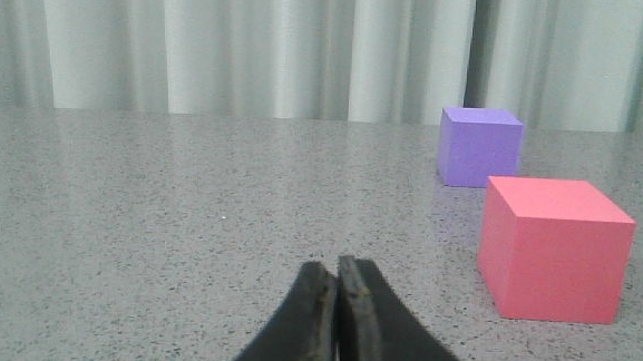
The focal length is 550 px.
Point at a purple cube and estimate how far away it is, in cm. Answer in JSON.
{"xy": [480, 147], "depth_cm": 47.7}
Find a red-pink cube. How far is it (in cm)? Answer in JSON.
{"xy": [555, 250], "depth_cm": 28.3}
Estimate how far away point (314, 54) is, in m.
0.707
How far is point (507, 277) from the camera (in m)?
0.291
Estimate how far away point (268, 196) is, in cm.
44.6
